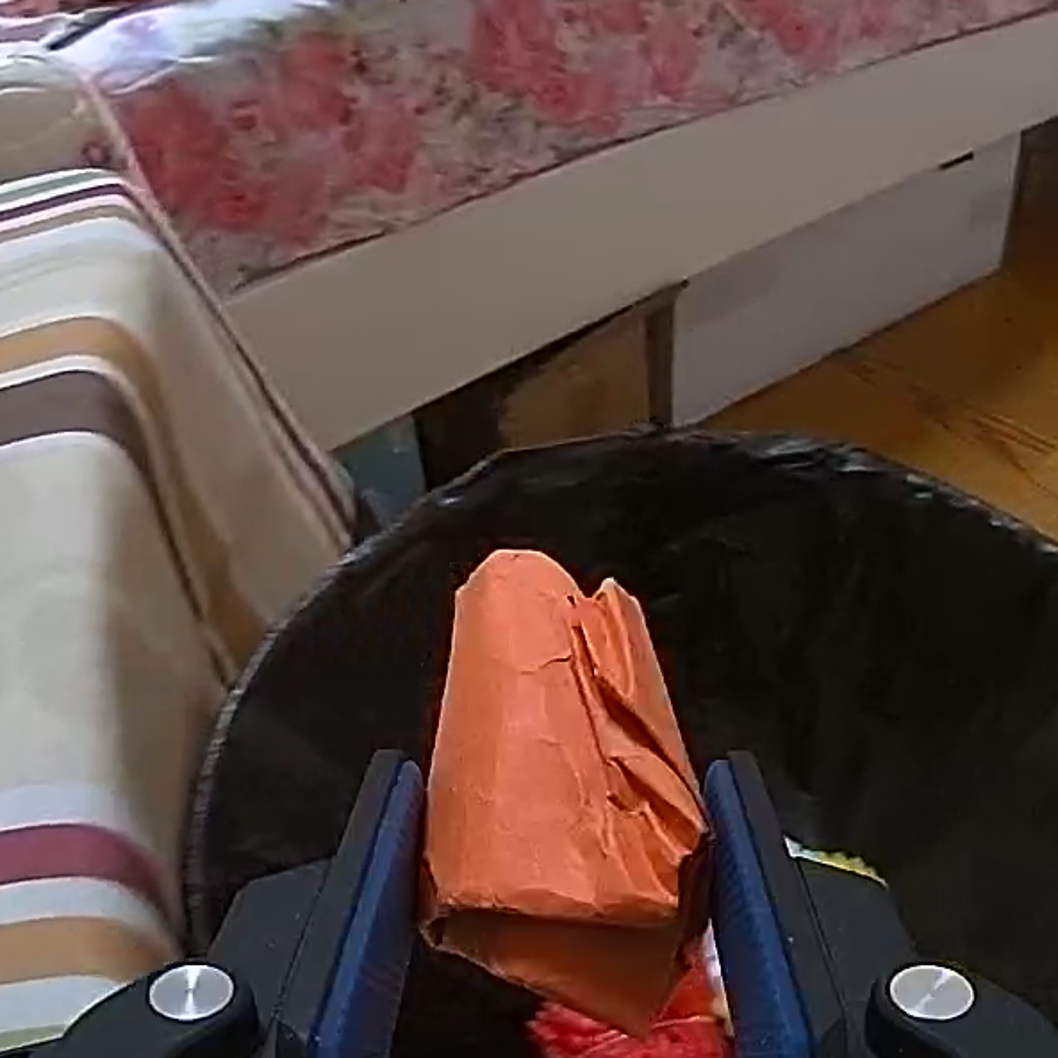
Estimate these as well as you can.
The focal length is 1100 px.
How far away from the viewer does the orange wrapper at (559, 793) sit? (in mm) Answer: Roughly 108 millimeters from the viewpoint.
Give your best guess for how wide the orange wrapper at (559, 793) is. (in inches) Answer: I'd say 1 inch.
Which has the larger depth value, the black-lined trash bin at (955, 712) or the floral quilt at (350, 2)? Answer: Looks like the floral quilt.
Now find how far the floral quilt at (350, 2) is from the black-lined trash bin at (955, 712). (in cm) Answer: The distance is about 60 centimeters.
